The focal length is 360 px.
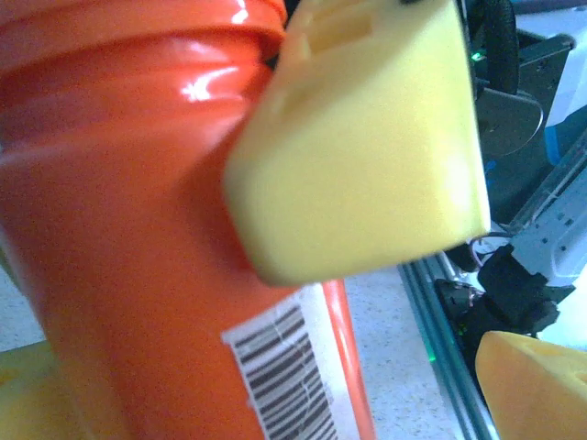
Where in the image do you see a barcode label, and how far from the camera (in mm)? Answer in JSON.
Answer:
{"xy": [285, 368], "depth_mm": 47}

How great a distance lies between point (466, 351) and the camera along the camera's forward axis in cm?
46.5

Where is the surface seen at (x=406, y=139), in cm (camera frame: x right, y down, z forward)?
(1.2, -0.8, 3.8)

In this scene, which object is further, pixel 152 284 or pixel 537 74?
pixel 537 74

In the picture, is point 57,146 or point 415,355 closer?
point 57,146

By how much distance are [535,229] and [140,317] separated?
1.471 ft

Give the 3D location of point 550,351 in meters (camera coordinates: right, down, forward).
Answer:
(0.052, 0.027, 0.072)

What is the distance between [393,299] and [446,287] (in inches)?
3.96

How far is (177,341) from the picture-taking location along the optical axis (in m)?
0.04

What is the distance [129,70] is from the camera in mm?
37

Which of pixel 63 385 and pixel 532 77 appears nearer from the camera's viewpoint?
pixel 63 385

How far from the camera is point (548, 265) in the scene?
37.3 cm

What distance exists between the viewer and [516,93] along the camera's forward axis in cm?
17.8

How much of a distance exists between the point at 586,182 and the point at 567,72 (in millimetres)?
209

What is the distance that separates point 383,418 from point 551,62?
0.35m

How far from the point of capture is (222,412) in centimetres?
4.4

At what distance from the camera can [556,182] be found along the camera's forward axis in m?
0.69

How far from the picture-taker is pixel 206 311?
4.0cm
